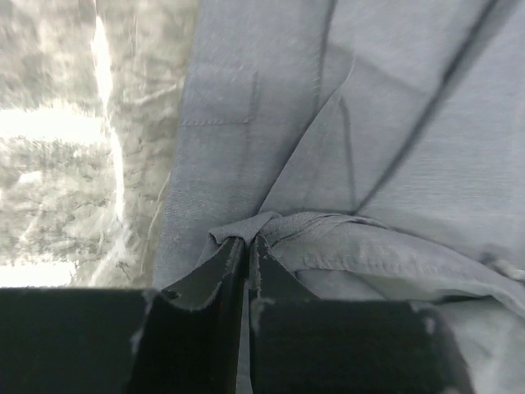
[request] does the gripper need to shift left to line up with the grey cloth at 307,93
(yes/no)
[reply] no
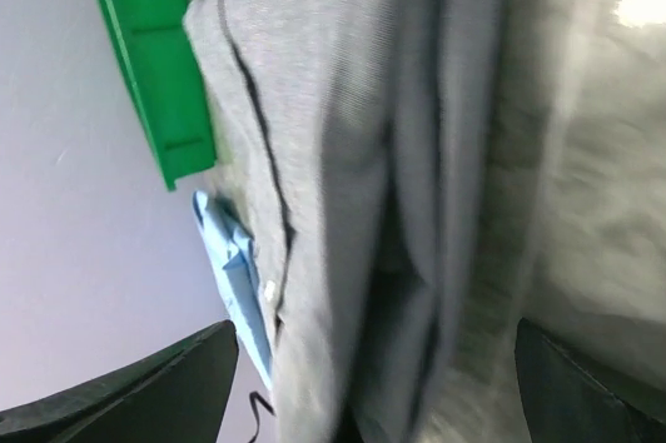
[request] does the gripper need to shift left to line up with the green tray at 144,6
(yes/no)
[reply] yes
